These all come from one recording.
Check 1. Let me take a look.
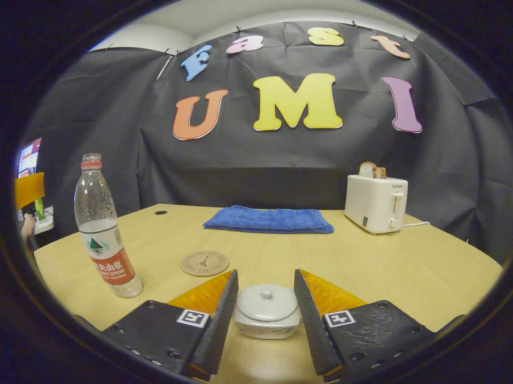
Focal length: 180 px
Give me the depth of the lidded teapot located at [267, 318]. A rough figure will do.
Approximately 9 cm

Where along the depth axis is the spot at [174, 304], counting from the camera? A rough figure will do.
Approximately 8 cm

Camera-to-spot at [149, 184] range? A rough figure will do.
Approximately 76 cm

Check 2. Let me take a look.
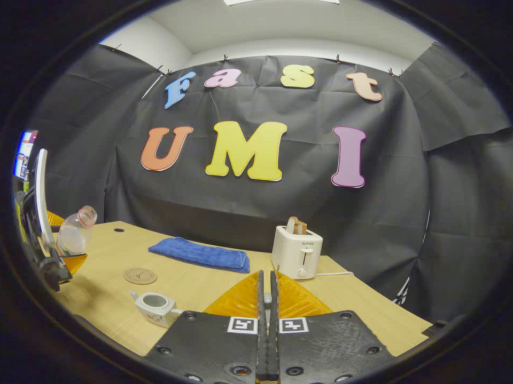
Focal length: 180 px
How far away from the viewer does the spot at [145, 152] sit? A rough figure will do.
Approximately 81 cm

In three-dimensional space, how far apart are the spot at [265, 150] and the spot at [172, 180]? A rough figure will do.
Approximately 47 cm

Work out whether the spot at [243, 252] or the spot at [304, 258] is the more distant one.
The spot at [243, 252]

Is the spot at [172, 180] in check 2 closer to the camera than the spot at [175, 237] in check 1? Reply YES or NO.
NO

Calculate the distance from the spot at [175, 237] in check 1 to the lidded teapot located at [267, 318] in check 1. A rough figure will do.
Approximately 39 cm

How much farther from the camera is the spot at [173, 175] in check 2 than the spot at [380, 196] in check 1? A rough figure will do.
42 cm

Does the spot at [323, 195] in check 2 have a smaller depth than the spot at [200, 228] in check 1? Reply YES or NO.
NO

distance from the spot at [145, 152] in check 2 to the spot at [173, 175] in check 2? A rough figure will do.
Approximately 27 cm

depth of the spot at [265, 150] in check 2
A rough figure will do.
Approximately 75 cm

